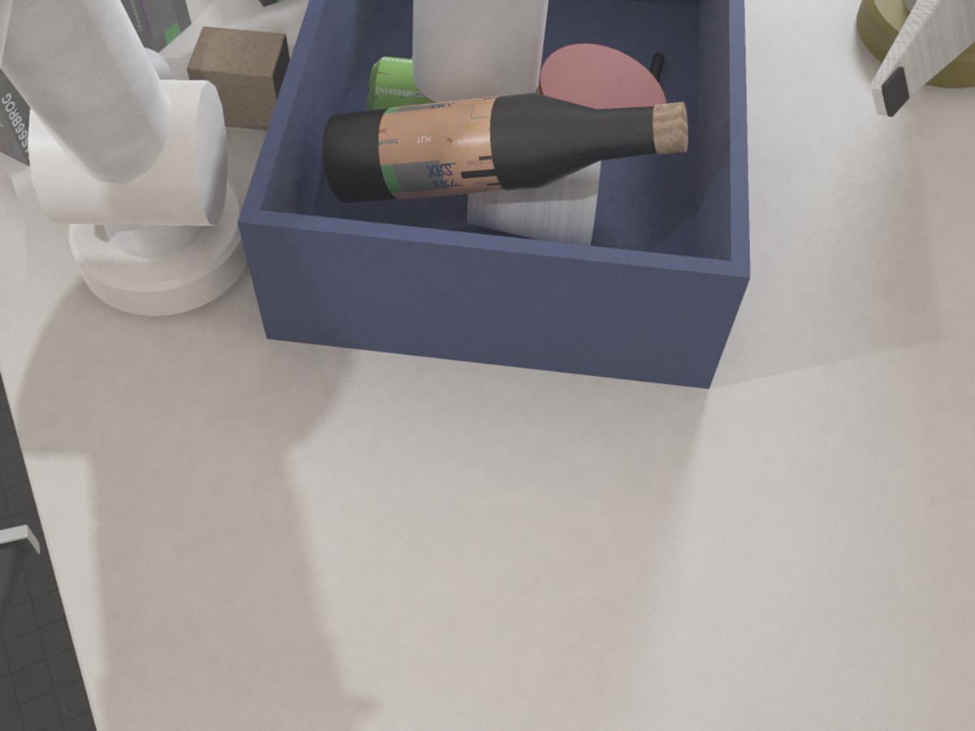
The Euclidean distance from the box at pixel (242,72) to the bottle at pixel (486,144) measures 23.2 centimeters.
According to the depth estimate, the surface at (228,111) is 83.1 centimeters from the camera.
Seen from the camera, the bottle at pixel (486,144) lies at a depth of 67.4 centimeters.
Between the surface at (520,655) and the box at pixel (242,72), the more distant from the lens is the box at pixel (242,72).
